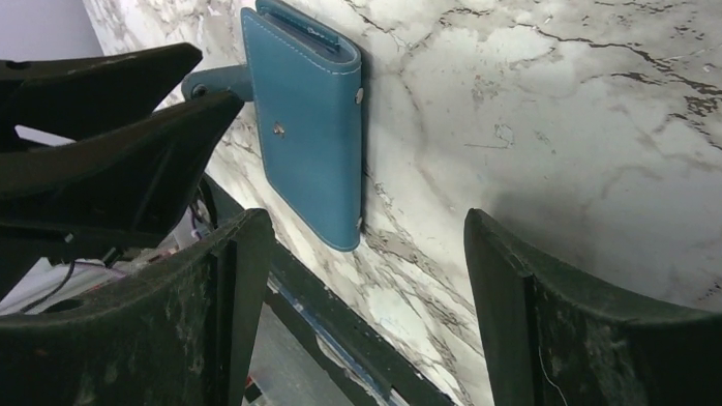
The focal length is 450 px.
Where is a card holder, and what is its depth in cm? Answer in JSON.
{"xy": [304, 59], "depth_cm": 17.1}
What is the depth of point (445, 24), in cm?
13.5
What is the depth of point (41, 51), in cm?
64.1
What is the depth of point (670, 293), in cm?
11.3
